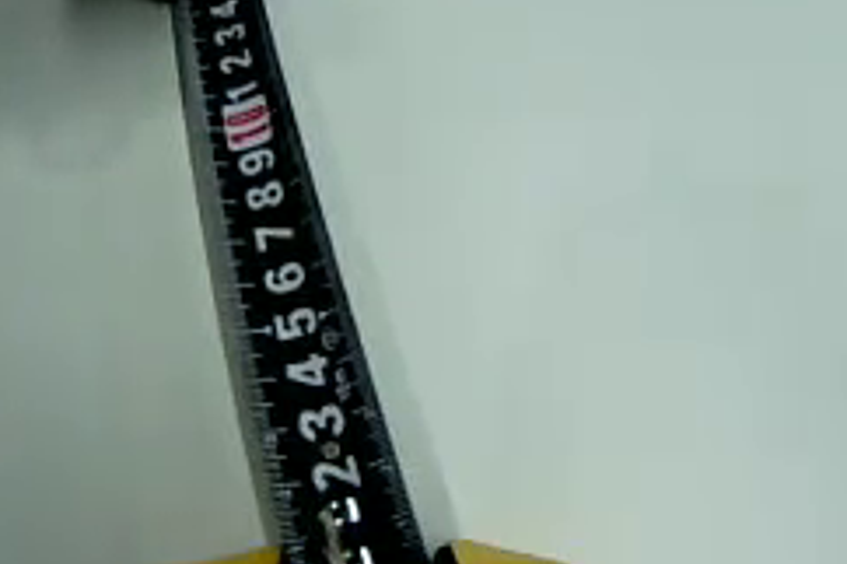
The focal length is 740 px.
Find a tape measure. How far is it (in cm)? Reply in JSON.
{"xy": [327, 464], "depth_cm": 12.1}
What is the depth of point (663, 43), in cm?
18.4
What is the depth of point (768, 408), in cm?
13.4
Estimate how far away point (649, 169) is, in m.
0.165
